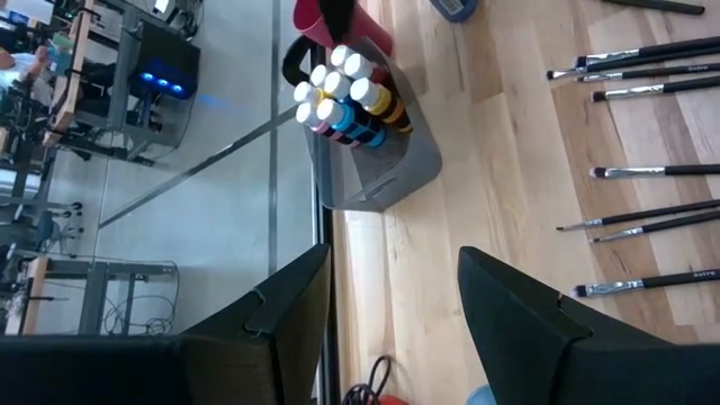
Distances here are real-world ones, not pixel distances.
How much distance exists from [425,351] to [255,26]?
292.5 centimetres

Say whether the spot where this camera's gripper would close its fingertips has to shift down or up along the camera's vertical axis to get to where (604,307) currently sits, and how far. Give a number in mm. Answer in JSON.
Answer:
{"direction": "down", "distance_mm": 67}

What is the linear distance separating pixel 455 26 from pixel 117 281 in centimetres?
322.7

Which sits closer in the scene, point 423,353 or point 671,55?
point 671,55

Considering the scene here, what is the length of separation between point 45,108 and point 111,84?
50.1 cm

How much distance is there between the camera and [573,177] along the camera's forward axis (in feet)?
1.118

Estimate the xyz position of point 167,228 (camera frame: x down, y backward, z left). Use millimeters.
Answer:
(198, -3127, 1684)

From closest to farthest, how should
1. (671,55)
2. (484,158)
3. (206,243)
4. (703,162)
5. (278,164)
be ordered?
1. (703,162)
2. (671,55)
3. (484,158)
4. (278,164)
5. (206,243)

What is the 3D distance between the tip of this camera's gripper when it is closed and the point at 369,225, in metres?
0.389

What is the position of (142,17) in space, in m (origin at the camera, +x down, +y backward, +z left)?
(-1.668, -3.186, 1.944)

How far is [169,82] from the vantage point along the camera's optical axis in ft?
10.265

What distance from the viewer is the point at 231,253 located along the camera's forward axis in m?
2.351

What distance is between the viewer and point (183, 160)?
315.5 centimetres

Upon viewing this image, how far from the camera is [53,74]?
2.780m

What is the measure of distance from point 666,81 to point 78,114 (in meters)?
3.502

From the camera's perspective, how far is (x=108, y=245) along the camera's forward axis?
13.178 ft

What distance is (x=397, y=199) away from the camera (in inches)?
18.35

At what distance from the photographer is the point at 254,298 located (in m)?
0.072

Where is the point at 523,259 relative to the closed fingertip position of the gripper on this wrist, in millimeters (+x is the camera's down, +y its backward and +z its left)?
(33, -248, -149)

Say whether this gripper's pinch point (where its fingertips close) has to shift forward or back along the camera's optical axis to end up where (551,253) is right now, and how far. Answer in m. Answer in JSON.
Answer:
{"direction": "forward", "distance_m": 0.232}

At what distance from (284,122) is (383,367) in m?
1.982

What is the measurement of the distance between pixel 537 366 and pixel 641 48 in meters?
0.370

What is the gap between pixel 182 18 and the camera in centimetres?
360.1

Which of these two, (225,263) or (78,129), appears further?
(78,129)

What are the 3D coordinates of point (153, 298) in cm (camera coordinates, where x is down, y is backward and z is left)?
(71.2, -277.9, 160.3)

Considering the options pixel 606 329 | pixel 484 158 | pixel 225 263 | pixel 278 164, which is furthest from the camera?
pixel 225 263

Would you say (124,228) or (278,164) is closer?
(278,164)
